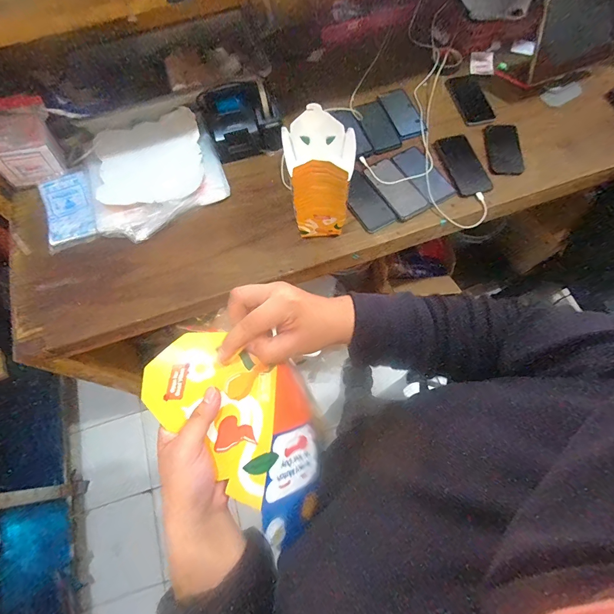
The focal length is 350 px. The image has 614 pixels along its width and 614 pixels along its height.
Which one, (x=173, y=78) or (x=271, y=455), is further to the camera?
(x=173, y=78)

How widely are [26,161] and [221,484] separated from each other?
0.824 m

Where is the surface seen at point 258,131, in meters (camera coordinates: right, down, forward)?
(-0.113, -0.408, 0.796)

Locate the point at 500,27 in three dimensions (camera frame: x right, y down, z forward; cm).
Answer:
(47.6, -69.1, 86.3)

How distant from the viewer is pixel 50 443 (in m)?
1.316

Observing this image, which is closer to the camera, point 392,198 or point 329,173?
point 329,173

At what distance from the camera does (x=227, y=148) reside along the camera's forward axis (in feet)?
2.628

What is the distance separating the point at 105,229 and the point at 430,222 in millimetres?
714

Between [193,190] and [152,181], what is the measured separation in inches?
3.78

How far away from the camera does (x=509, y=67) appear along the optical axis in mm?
927

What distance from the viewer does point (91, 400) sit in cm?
144.8

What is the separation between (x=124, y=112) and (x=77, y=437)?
1.236 metres

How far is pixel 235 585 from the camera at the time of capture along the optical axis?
11.75 inches

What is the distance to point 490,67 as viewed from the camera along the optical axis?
0.898 meters

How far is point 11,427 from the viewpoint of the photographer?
1237 millimetres

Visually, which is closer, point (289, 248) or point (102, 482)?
point (289, 248)

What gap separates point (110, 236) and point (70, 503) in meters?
1.108

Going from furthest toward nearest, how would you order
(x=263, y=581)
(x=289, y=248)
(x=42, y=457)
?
(x=42, y=457)
(x=289, y=248)
(x=263, y=581)

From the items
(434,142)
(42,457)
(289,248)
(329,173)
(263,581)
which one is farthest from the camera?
(42,457)

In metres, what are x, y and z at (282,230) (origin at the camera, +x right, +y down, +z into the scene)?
(-0.054, -0.168, 0.752)

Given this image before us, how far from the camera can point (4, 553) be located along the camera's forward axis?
1.046 m

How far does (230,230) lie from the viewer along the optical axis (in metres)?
0.757

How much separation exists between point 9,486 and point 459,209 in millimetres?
1661
